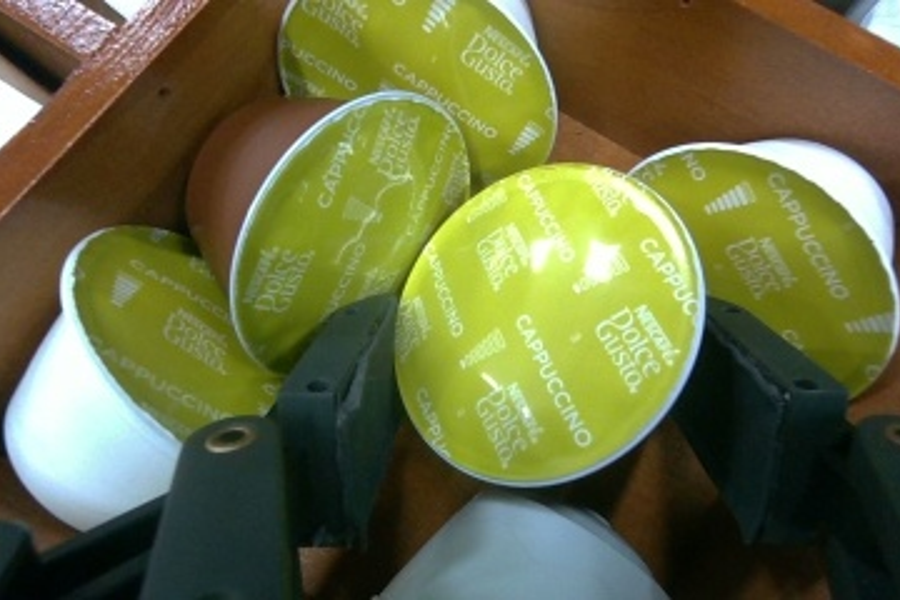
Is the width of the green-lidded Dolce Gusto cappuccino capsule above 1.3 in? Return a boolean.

true

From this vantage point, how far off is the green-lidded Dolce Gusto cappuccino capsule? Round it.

Roughly 3 in from the viewpoint.

